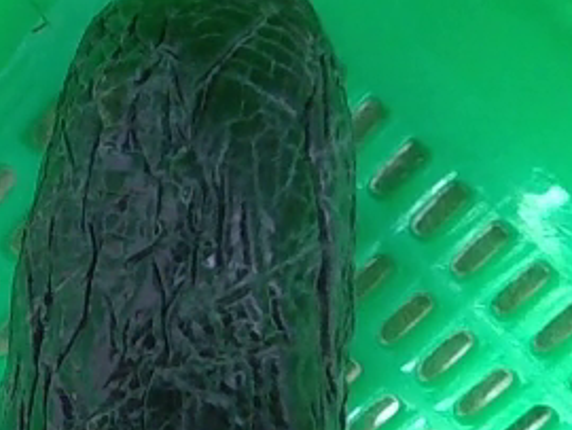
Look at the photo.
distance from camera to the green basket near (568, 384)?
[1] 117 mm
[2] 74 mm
1
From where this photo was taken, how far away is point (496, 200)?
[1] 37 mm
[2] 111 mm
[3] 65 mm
2
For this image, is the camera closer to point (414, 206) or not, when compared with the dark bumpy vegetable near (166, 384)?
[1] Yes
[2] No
2
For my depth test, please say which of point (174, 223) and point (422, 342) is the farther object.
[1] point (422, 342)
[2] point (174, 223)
1
